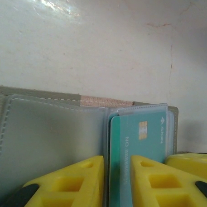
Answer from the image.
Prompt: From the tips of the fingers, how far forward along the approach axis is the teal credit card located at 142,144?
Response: In the pointing direction, the distance still to close between the jaws and the teal credit card located at 142,144 is 2.0 centimetres.

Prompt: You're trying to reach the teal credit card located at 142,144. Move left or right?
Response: To line up with the teal credit card located at 142,144, the gripper must shift right.

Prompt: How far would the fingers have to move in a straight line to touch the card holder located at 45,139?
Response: The card holder located at 45,139 lies roughly 3.9 centimetres from the fingertips.

